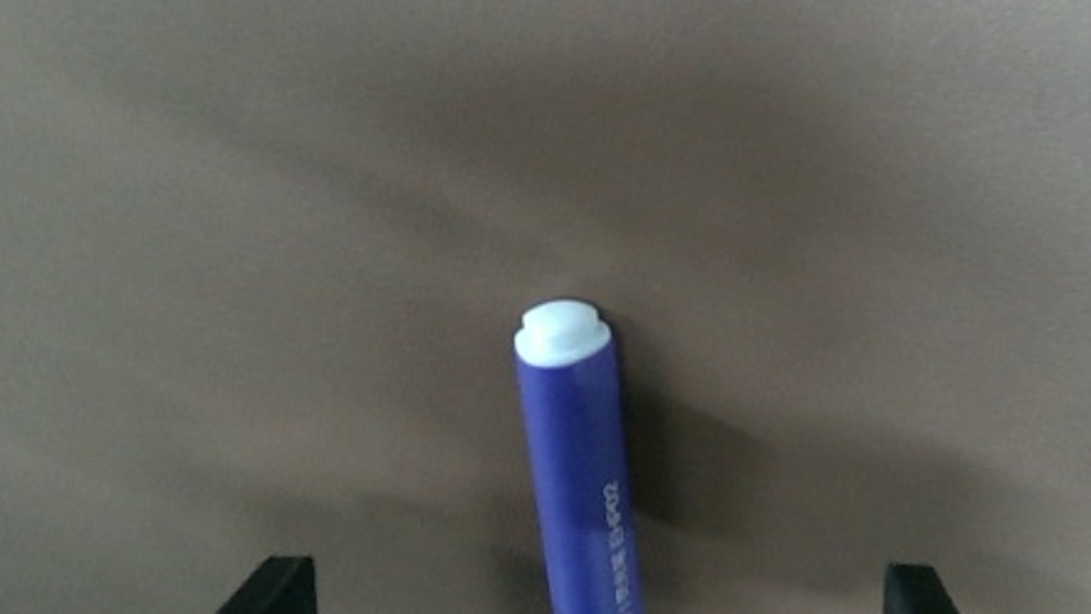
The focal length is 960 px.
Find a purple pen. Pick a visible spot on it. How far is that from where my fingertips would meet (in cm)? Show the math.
Where the fingertips would meet: at (603, 584), depth ≈ 16.4 cm
Purple pen: at (565, 347), depth ≈ 14.7 cm
Forward = object depth - fingertip depth = 14.7 - 16.4 = -1.7 cm
Right of the fingertips ≈ -0.5 cm
Down from the fingertips ≈ -4.3 cm
Straight-line distance = sqrt(forward^2 + right^2 + down^2) = sqrt((-1.7)^2 + (-0.5)^2 + (-4.3)^2) = 4.7 cm
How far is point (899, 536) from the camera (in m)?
0.16
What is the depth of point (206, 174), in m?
0.15
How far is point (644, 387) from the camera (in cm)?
15.7
